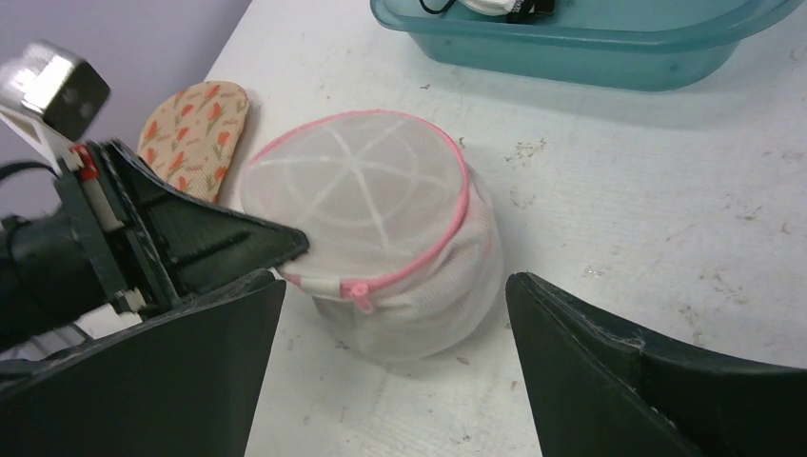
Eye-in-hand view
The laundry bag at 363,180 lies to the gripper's left.
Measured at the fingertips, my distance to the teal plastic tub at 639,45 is 25 centimetres.
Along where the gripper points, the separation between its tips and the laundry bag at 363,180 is 12 centimetres.
